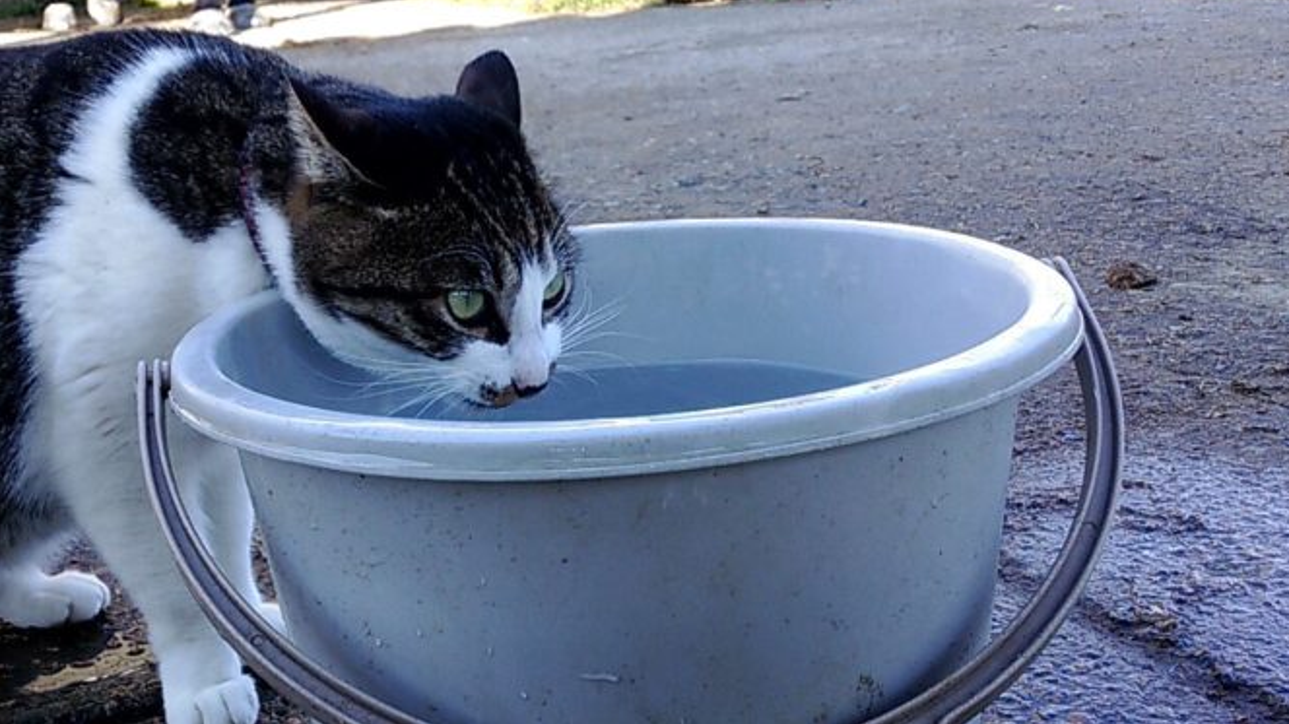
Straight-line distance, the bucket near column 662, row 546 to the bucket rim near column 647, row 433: 45 mm.
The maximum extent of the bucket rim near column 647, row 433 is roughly 265 mm.
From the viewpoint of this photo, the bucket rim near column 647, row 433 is 590 mm away.
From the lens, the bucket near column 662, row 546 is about 616 mm away.
